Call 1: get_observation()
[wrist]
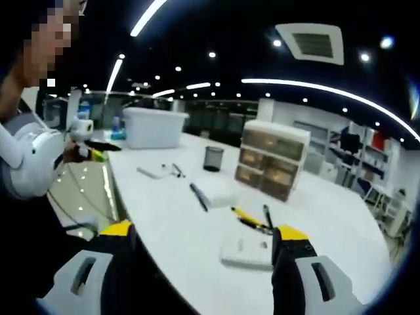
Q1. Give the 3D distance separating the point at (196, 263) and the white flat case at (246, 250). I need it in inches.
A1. 3.5

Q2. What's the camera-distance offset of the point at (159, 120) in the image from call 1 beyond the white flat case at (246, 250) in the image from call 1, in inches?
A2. 22.8

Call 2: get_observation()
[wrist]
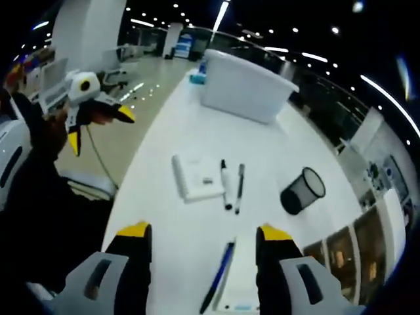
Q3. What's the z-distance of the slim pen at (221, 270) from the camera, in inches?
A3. 6.9

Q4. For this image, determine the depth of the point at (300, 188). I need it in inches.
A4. 10.1

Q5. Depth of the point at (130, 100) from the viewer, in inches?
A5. 82.3

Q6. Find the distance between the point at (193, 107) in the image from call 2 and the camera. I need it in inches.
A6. 20.7

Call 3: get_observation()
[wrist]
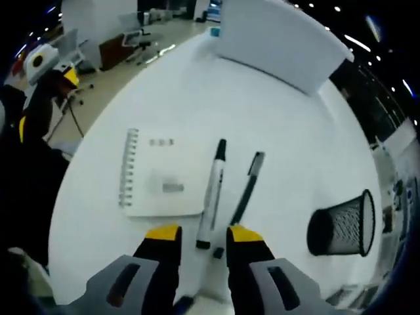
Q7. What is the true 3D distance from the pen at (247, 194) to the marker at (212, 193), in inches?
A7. 1.7

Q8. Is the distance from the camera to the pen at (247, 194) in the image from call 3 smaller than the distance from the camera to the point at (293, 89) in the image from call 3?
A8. Yes.

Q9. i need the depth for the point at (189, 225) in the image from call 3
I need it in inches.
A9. 5.3

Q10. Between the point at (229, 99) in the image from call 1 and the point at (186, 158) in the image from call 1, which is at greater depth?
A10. point at (229, 99) in the image from call 1

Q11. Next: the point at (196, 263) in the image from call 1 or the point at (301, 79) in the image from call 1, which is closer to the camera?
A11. point at (196, 263) in the image from call 1

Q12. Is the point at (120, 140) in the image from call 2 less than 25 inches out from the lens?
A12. No.

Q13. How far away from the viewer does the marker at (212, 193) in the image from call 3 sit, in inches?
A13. 6.0

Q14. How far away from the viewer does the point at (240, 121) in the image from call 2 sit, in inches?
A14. 21.5

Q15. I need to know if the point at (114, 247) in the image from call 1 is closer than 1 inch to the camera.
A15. No.

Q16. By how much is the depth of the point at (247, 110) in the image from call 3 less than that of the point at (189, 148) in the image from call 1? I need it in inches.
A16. 31.1

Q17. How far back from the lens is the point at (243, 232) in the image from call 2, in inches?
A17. 9.3

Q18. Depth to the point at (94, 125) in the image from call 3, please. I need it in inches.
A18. 6.7

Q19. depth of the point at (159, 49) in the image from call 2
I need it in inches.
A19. 187.0

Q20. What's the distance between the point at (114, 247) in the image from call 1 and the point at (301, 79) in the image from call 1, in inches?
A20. 166.3

